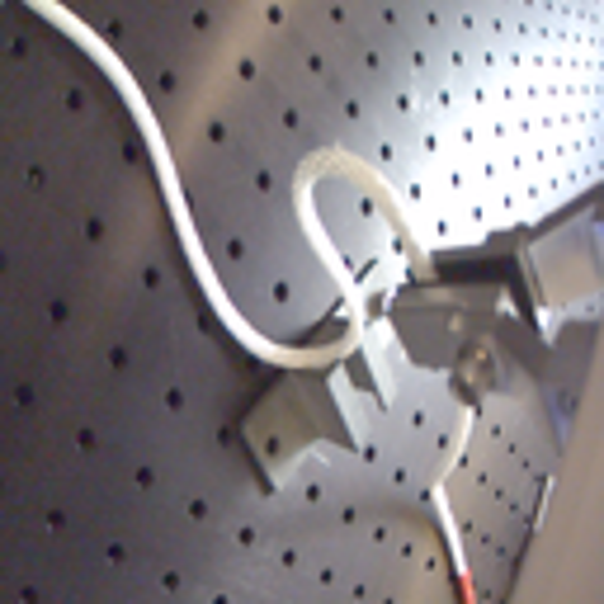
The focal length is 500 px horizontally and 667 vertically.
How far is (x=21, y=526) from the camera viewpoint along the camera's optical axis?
144 millimetres

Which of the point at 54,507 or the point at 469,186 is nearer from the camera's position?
the point at 54,507

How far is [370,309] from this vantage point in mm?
225

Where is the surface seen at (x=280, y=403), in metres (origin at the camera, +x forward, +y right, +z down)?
(0.199, -0.010, 0.030)

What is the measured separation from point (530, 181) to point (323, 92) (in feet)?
0.588

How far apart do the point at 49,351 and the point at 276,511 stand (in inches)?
4.14

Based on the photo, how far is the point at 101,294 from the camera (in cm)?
16.0

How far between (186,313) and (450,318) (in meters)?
0.100

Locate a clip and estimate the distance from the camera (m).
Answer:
(309,412), 0.206 m

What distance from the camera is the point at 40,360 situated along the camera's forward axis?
5.82 inches

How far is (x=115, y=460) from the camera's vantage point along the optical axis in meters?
0.164

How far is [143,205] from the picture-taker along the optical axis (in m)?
0.167

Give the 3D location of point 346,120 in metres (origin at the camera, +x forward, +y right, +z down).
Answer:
(0.218, 0.018, -0.063)

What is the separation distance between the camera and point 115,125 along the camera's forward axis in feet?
0.524

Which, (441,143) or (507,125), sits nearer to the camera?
(441,143)

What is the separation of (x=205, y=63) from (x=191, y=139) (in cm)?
2.4

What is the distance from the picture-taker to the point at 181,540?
7.04 inches

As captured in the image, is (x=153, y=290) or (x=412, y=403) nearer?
(x=153, y=290)
